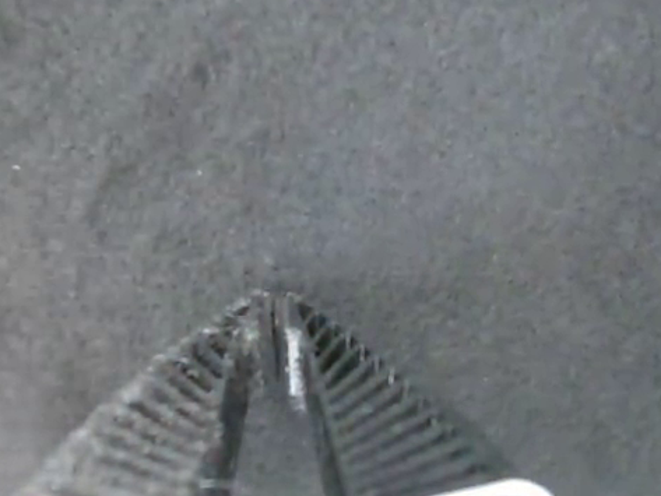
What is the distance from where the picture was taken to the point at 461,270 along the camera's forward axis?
0.422 feet

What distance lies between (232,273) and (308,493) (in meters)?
0.050

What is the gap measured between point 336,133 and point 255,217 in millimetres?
23

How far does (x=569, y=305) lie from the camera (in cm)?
13.2

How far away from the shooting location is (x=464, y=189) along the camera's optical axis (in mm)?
126

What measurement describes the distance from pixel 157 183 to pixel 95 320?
30 millimetres

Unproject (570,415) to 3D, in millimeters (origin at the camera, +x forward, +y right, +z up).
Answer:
(136, 51, -35)

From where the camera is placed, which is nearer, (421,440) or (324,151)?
(421,440)

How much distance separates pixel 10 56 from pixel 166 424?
0.242 ft

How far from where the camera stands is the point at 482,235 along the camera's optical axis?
12.8 centimetres

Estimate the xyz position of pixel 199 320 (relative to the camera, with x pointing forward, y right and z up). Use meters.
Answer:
(0.127, -0.026, -0.015)

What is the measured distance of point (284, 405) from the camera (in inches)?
5.11

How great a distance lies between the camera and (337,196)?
0.124 meters

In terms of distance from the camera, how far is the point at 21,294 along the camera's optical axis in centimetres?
12.3

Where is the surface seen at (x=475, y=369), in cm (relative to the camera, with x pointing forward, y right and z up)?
(13.3, 3.0, -2.5)

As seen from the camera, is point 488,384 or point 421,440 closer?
point 421,440

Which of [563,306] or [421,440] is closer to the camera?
[421,440]

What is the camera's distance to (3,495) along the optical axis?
0.131 m

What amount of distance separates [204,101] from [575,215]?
77mm

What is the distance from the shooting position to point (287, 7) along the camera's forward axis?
11.7cm

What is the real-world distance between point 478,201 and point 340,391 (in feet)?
0.168
